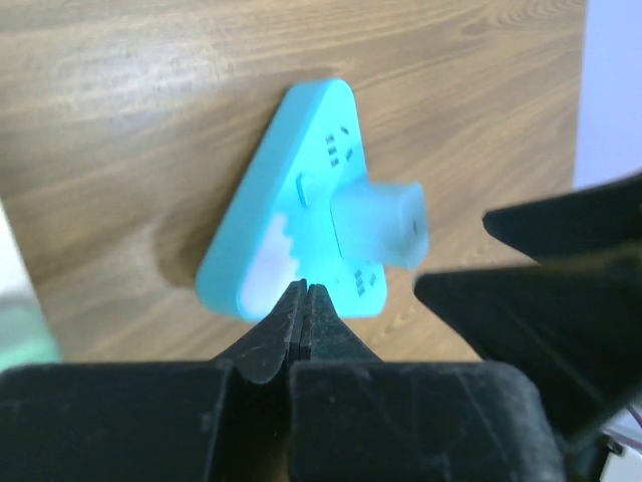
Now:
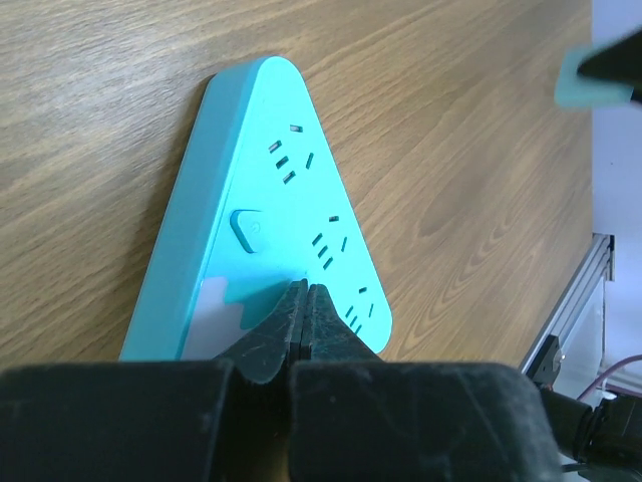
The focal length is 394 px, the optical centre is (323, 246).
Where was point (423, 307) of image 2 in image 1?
[411, 296]
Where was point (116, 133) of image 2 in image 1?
[221, 106]
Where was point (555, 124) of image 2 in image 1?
[540, 168]
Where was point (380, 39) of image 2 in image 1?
[407, 74]
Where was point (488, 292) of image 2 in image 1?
hidden
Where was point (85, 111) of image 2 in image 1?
[206, 88]
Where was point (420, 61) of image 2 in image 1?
[435, 96]
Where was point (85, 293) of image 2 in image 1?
[180, 213]
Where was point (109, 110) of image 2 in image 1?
[220, 90]
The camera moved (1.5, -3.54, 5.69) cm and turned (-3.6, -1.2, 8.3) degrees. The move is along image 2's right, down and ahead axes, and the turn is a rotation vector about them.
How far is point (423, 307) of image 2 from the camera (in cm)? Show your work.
Match in image 1: (411, 296)
Lens distortion: small
With the camera's turn undone = (411, 296) rotated by (3.6, 1.2, -8.3) degrees = (424, 257)
Disparity in y = 257 - 307 = -50 px
Pixels from centre = 257 - 246 = 11 px
Depth = (focal length * move down - pixels from centre * move ahead) / disparity = (394 * (-3.54) - 11 * 5.69) / (-50) = (-1394.76 - 62.59) / (-50) = -1457.35 / (-50) = 29.1 cm
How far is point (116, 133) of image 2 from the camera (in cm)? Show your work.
Match in image 1: (221, 106)
Lens distortion: small
With the camera's turn undone = (221, 106) rotated by (3.6, 1.2, -8.3) degrees = (206, 95)
Disparity in x = 206 - 116 = 90 px
Pixels from centre = 206 - 323 = -117 px
Depth = (focal length * move right - pixels from centre * move ahead) / disparity = (394 * 1.5 - (-117) * 5.69) / 90 = (591 - (-665.73)) / 90 = 1256.73 / 90 = 14.0 cm
